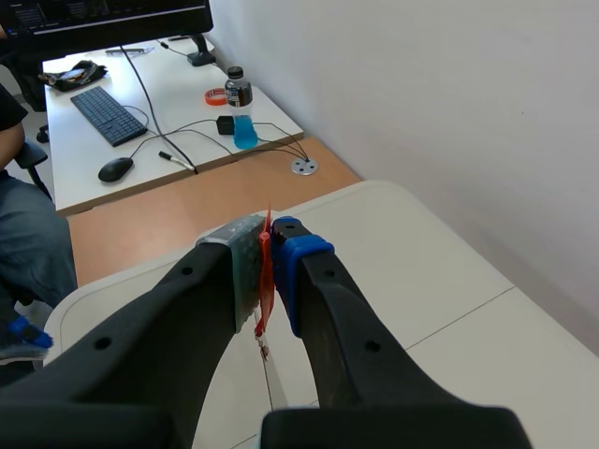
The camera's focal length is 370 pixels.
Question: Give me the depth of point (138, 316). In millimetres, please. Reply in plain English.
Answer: The estimated depth of point (138, 316) from the camera is 70 millimeters.

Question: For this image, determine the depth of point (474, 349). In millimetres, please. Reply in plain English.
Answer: By my estimate, point (474, 349) is 410 millimeters from the camera.

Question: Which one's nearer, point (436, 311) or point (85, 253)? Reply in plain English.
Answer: In the comparison between point (436, 311) and point (85, 253), the closer to the camera is point (436, 311).

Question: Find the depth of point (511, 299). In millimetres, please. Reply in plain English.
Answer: Seen from the camera, point (511, 299) lies at a depth of 452 millimeters.

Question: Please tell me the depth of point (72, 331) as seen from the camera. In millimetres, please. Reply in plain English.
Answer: The distance between the lens and point (72, 331) is 434 millimeters.

